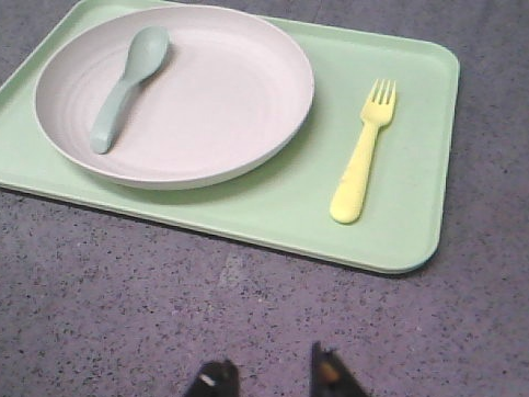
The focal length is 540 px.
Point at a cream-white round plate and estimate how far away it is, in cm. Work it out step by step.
Location: (229, 95)
Opposite edges: (35, 97), (312, 97)
Size in the image = 312 − 35 = 277 px
Actual size ≈ 21.8 cm
Distance = focal length × actual size / size in the image = 540 × 21.8 / 277 = 42.5 cm
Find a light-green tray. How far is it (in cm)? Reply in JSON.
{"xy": [273, 207], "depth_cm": 39.5}
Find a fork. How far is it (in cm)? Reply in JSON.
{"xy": [378, 110], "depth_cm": 45.1}
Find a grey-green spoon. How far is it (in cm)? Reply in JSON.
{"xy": [147, 54], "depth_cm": 49.1}
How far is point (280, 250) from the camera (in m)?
0.374
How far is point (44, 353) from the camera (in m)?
0.329
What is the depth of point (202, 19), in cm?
51.1
